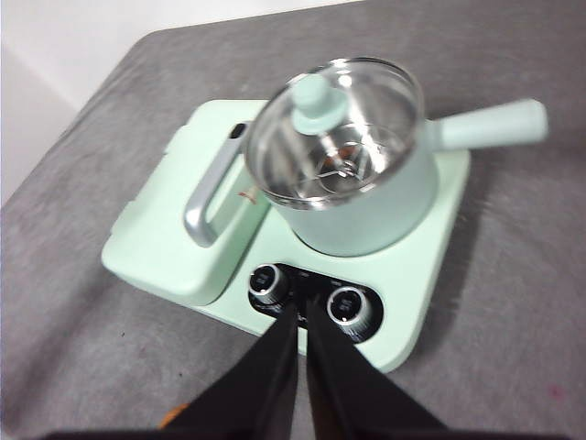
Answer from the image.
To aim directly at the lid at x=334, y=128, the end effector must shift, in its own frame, up.
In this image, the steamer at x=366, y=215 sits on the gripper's right.
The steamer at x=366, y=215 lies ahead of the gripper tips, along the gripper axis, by 19.7 centimetres.
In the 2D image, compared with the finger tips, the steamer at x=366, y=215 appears higher.
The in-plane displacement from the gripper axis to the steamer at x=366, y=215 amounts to 5.1 centimetres to the right and 4.2 centimetres down.
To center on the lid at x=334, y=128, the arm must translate right.
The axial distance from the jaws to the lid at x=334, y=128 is 22.8 centimetres.
